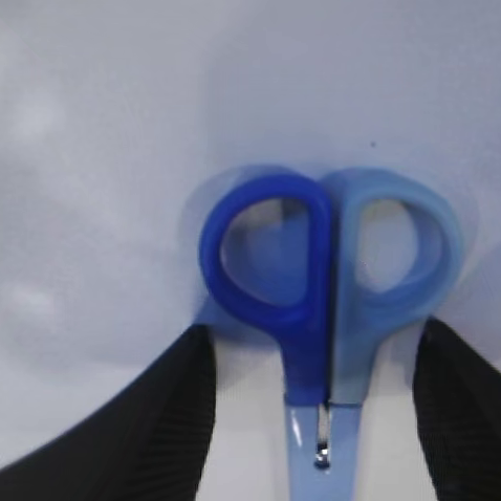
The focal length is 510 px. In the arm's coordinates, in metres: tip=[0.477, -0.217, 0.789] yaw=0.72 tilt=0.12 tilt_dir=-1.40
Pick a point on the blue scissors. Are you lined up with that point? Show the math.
Blue scissors: at (327, 312)
Spot straight below the gripper: (312, 337)
Error right in the image ≈ 0.003 m
Error up in the image ≈ 0.012 m
Image right, in the arm's axes = (cos(yaw), sin(yaw)) = (cos(0.72), sin(0.72)) = (0.752, 0.659)
Image up, in the arm's axes = (-sin(yaw), cos(yaw)) = (-0.659, 0.752)
Move = error right × image right + error up × image up = 0.003 × (0.752, 0.659) + 0.012 × (-0.659, 0.752) = (-0.006, 0.011) m
Goal = tip + move = (0.477, -0.217) + (-0.006, 0.011) = (0.471, -0.206) m
Distance to move = √((-0.006)² + 0.011²) = 0.013 m
Lined up (within 0.02 m)? 0.013 < 0.02, so yes
